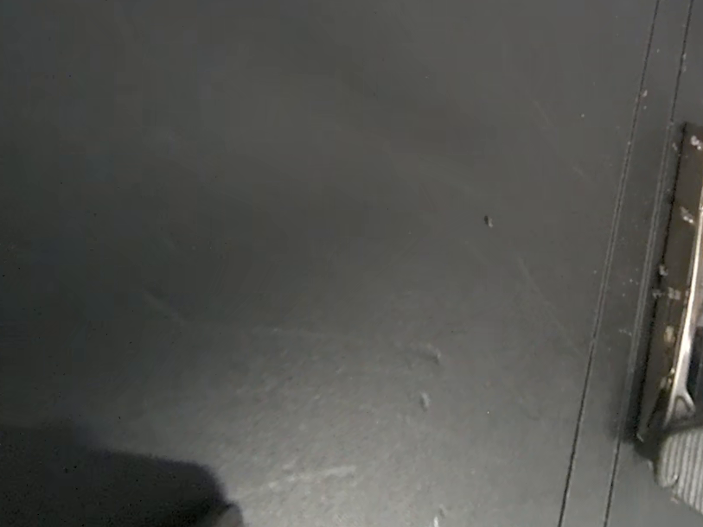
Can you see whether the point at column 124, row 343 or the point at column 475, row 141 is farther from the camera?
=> The point at column 475, row 141
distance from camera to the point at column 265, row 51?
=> About 10.6 cm
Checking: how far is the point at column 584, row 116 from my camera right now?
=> About 14.6 cm
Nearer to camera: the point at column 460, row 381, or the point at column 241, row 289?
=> The point at column 241, row 289
